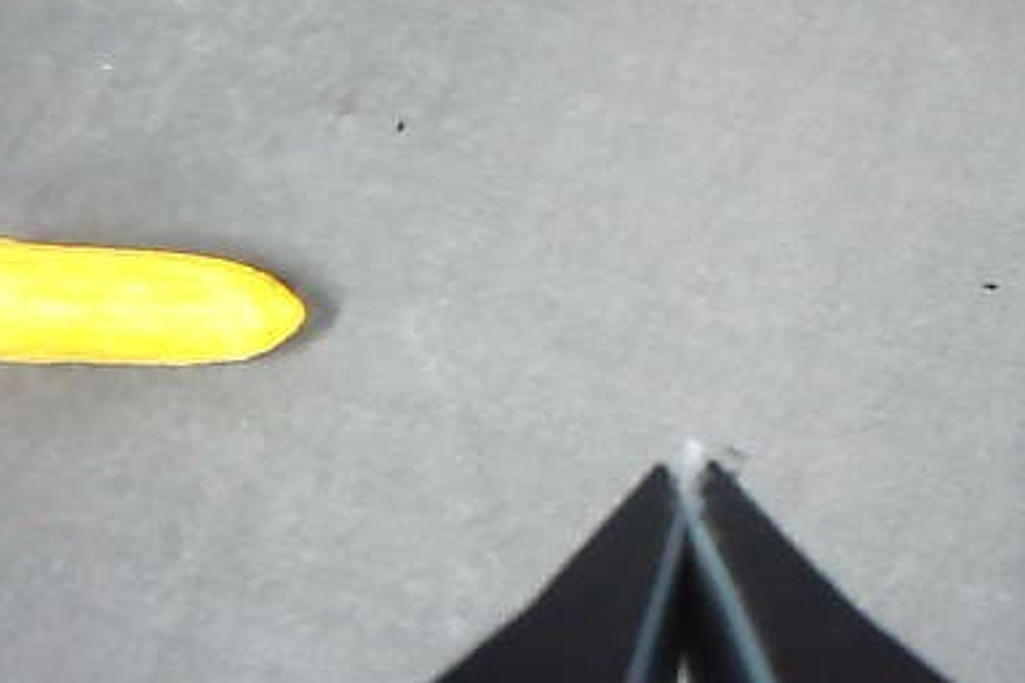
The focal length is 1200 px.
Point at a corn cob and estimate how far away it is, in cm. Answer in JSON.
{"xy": [102, 305], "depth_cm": 42.1}
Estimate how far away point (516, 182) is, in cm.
49.0
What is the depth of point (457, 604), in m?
0.420
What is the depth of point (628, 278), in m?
0.474
